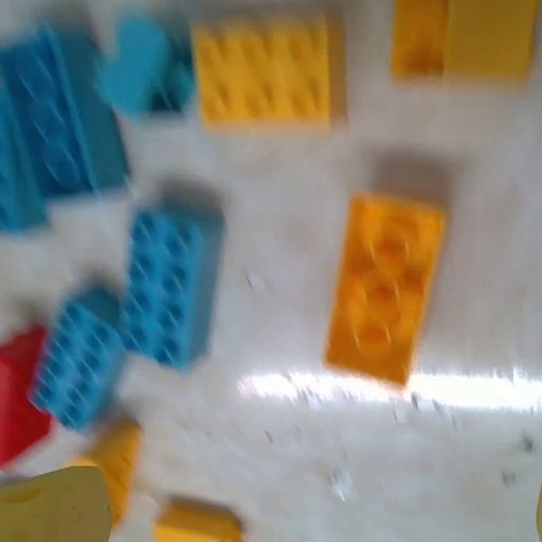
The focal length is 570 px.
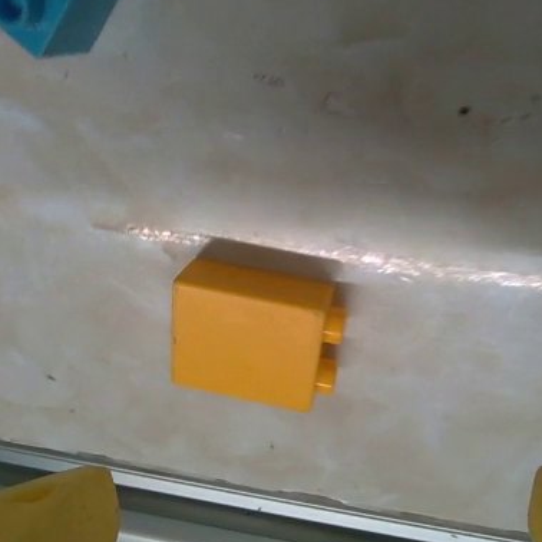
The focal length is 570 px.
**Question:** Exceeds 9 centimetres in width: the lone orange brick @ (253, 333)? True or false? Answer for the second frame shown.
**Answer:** false

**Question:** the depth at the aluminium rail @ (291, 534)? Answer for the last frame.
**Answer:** 19.7 centimetres

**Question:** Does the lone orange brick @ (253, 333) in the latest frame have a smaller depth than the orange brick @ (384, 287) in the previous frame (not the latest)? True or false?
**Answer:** true

